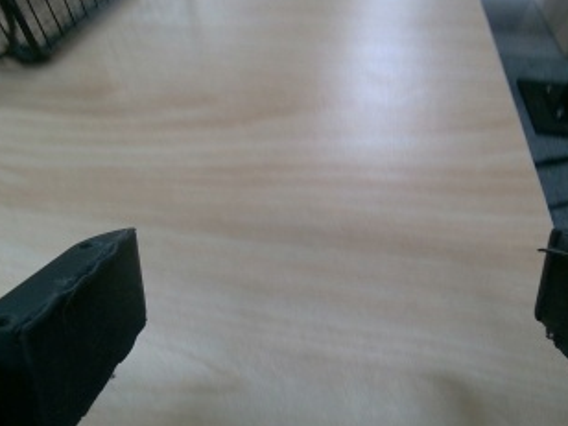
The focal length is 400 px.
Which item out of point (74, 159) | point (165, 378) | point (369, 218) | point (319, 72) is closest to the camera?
point (165, 378)

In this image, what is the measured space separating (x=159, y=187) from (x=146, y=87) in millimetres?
75

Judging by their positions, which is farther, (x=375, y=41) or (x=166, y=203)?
(x=375, y=41)

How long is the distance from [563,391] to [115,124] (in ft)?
0.655

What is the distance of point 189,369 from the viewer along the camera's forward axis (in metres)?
0.115

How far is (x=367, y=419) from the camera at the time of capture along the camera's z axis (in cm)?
10.5

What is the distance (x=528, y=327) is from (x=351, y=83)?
14.2 cm

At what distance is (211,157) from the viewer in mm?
174

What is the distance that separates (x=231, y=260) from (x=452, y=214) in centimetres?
8.5

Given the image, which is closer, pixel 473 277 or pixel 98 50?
pixel 473 277

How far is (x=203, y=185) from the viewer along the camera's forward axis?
6.42 inches

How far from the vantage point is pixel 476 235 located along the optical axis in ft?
0.469

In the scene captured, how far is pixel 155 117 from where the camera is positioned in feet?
0.635

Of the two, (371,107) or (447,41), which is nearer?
(371,107)

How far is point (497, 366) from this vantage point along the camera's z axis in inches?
4.43

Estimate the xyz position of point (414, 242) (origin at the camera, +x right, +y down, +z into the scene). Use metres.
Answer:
(0.047, 0.011, 0.142)

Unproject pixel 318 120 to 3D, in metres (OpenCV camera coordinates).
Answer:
(0.016, -0.043, 0.189)

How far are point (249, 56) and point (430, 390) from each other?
19.3cm

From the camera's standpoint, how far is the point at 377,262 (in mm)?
137

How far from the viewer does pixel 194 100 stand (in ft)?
0.663

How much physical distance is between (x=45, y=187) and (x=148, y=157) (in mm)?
41

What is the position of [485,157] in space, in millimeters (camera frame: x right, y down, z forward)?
(88, -24, 170)

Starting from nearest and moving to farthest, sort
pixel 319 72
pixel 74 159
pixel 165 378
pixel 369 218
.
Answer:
pixel 165 378, pixel 369 218, pixel 74 159, pixel 319 72
